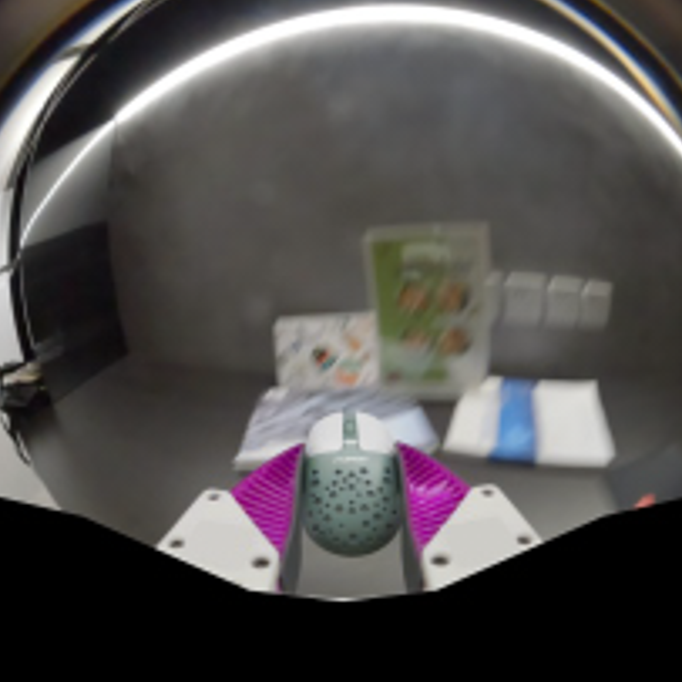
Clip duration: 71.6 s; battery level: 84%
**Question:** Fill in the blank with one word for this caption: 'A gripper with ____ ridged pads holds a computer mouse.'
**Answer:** Purple

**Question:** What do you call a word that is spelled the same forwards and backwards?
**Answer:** A palindrome

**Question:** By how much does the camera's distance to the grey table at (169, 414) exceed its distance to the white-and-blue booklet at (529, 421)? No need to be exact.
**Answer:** About 0.13 m

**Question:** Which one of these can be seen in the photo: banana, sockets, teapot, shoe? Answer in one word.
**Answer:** Sockets

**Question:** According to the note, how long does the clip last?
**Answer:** The clip lasts 71.6 s.

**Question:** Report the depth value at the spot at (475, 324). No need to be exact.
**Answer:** About 0.48 m

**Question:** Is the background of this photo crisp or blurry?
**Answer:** The background is blurry.

